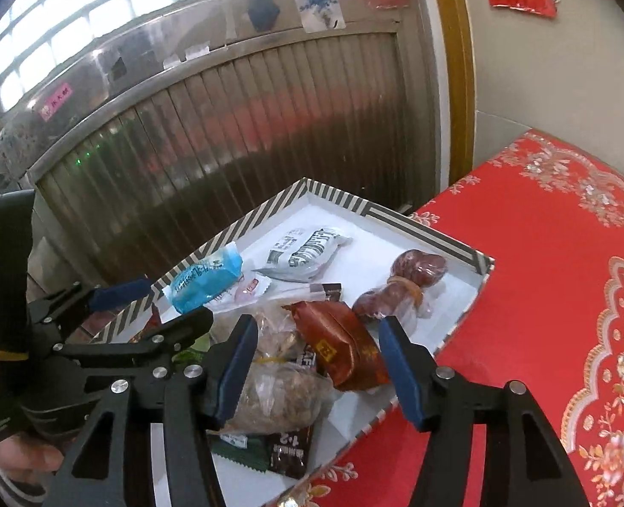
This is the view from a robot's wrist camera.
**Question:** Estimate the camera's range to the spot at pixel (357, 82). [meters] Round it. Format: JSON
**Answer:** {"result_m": 0.36}

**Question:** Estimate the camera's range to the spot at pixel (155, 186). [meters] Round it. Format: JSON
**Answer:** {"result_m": 0.28}

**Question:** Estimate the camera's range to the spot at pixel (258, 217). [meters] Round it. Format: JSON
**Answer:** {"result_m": 0.28}

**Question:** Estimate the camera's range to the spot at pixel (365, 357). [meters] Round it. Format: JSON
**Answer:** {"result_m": 0.14}

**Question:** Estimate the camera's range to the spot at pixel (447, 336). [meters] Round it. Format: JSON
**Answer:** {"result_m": 0.13}

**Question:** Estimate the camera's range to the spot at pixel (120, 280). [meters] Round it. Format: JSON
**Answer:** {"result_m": 0.30}

